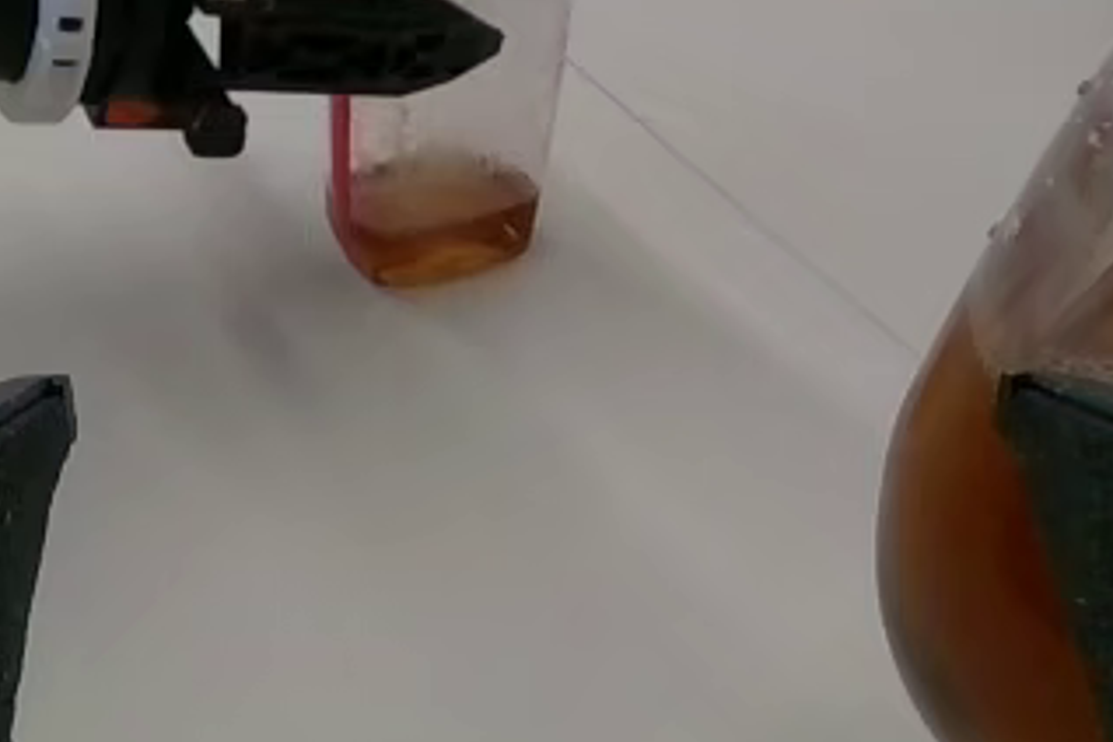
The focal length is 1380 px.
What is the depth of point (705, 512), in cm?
32.4
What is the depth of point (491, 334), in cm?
37.1
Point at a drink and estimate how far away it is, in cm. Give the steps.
Location: (428, 222)
Edges: (337, 222), (533, 222)
Size in the image = 533 − 337 = 196 px
Real size ≈ 5.7 cm
Depth = focal length × real size ÷ size in the image = 1380 × 5.7 ÷ 196 = 40.1 cm
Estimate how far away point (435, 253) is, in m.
0.38
